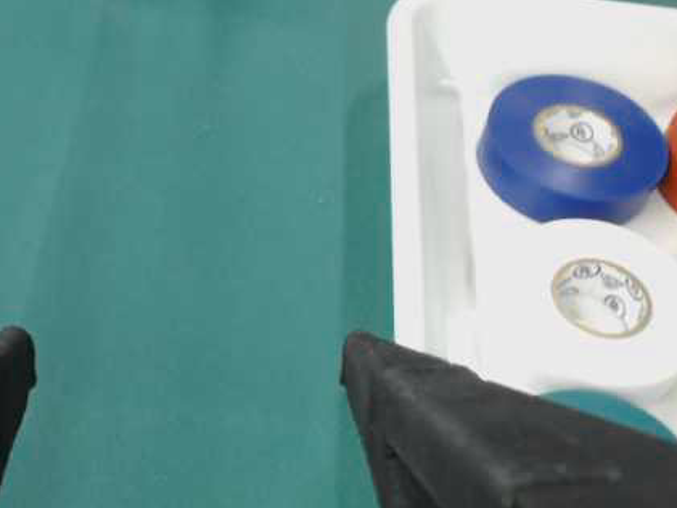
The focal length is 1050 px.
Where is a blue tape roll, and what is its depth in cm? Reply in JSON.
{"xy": [570, 148], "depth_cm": 43.1}
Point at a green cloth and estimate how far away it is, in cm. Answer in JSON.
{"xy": [102, 135], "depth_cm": 44.1}
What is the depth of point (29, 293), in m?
0.39
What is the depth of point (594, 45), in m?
0.46
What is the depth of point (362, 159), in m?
0.44
